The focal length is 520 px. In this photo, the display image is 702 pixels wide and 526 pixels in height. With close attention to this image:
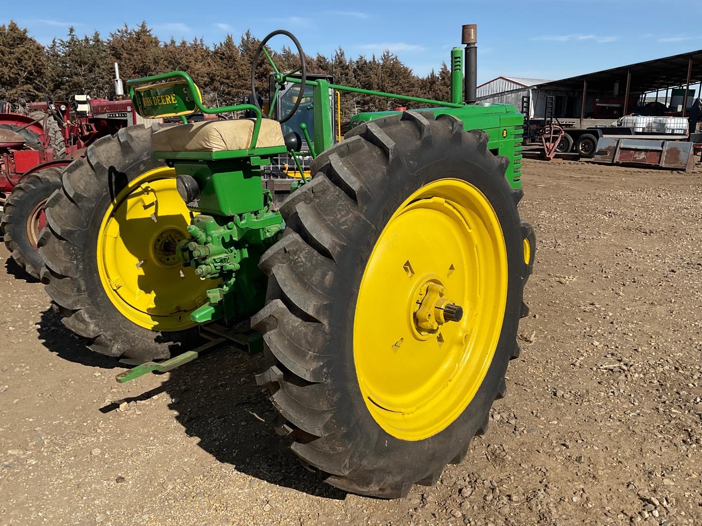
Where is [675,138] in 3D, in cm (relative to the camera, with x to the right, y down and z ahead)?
(988, -379, 1595)

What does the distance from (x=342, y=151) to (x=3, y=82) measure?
116 feet

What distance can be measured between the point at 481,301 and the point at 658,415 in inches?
48.6

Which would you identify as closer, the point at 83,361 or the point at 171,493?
the point at 171,493

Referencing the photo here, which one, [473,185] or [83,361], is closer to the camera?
[473,185]

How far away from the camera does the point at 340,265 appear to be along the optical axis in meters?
1.71

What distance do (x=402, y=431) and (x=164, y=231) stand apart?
85.2 inches

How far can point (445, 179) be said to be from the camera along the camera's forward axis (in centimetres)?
212

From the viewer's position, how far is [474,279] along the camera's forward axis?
2.57 meters

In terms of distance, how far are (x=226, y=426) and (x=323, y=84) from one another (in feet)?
6.41

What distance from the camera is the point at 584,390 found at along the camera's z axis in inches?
123

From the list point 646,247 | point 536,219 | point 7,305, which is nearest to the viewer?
point 7,305

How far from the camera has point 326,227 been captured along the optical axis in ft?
5.64

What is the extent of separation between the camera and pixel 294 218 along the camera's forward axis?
5.73 ft

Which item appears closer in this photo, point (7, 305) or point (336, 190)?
point (336, 190)

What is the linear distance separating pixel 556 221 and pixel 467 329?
5.89m

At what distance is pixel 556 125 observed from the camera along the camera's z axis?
1808 cm

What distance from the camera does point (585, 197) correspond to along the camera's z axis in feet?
32.8

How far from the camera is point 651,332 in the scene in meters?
3.88

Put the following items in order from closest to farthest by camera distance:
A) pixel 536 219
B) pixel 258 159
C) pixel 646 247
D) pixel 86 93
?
pixel 258 159
pixel 646 247
pixel 536 219
pixel 86 93

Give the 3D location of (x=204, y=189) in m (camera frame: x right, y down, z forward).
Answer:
(-0.73, -0.37, 2.59)

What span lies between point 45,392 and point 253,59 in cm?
245

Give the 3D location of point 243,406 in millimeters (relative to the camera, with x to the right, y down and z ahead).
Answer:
(-626, 831, 3037)
